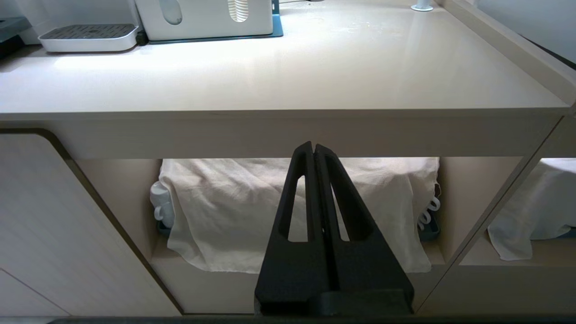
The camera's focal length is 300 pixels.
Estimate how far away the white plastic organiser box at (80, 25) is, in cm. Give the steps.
Physical size ≈ 21.8 cm
Endpoints: (33, 25), (139, 25)
Size in pixels = 139 - 33 = 106 px
Distance from the camera = focal length × physical size / size in pixels = 300 × 21.8 / 106 = 61.7 cm
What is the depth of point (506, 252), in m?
0.802
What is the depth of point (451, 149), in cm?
48.7
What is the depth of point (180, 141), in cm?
48.3
